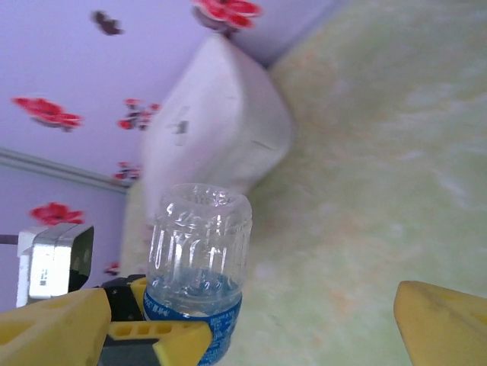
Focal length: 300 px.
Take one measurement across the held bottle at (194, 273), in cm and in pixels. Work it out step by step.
True size ≈ 6.6 cm
Edge pixels: (149, 267), (243, 280)
Apparent size = sqrt((243 - 149)^2 + (280 - 267)^2) = 95 px
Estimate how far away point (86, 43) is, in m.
0.463
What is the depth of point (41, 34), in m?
0.446
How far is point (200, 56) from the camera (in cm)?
46.1
